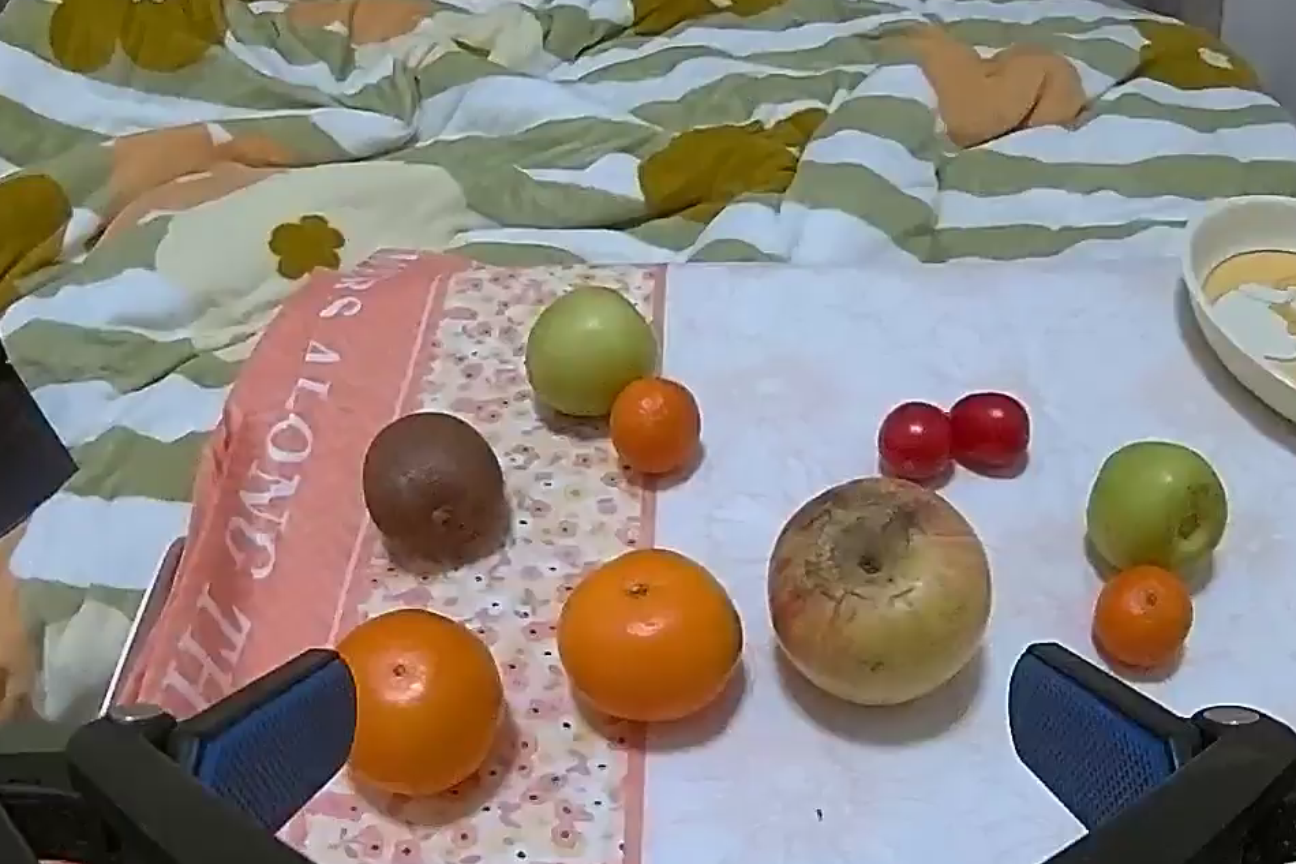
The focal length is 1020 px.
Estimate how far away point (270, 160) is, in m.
0.94
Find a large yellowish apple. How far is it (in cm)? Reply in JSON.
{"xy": [875, 586], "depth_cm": 29.4}
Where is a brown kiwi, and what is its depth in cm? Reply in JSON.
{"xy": [435, 494], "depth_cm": 35.6}
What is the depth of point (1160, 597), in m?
0.32
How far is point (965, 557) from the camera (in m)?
0.30
